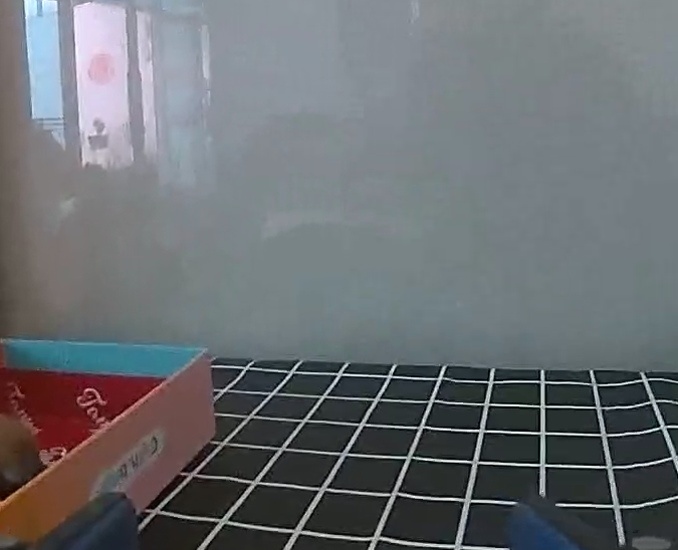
### Estimate the distance from the camera to the black checked tabletop seen at (517, 443).
425 millimetres

### Find the distance between point (488, 442) and the camera.
431 millimetres

### What distance separates point (361, 471) from the camera?
400 millimetres

### whats closer to the camera point (372, 539) or point (142, 123)
point (372, 539)

### Estimate the camera's range to point (463, 99).
564 millimetres

### Please tell me the depth of point (4, 45) as seen from the camera.
675 millimetres

